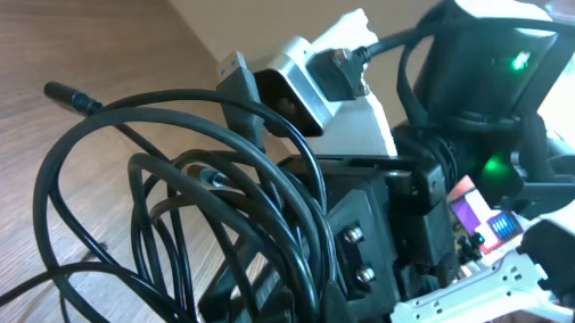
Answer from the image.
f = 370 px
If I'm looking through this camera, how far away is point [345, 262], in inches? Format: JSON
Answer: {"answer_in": 6.2}
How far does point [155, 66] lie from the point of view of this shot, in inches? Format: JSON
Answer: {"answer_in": 26.6}
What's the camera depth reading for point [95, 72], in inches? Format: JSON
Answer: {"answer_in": 21.2}
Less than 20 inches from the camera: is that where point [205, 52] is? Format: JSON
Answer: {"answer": false}
